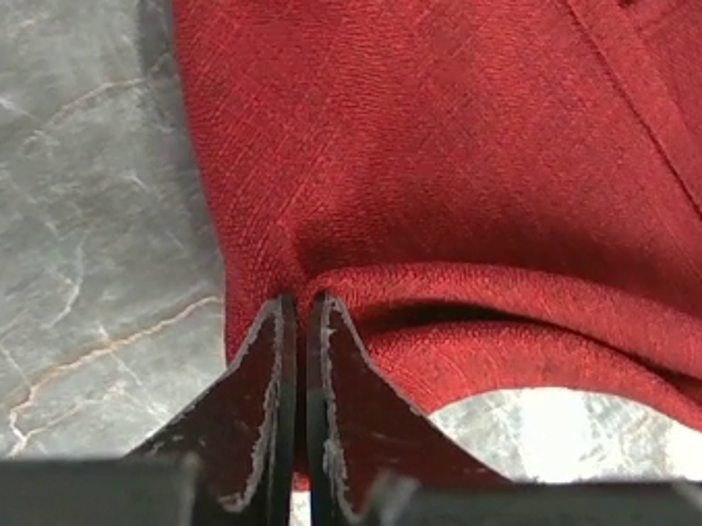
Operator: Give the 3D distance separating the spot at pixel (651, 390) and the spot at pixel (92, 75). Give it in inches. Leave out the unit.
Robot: 6.1
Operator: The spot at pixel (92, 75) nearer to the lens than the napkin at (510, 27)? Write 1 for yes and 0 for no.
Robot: 1
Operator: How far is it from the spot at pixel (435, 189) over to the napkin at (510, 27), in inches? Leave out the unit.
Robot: 1.6
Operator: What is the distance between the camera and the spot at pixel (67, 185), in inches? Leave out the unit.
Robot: 6.1
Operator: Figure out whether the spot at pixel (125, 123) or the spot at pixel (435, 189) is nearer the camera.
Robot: spot at pixel (125, 123)
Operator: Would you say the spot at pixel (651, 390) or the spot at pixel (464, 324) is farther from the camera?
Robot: spot at pixel (651, 390)
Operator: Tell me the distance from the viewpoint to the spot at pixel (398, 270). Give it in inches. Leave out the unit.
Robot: 6.8
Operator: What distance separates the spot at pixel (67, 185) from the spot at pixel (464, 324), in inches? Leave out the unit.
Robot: 3.5
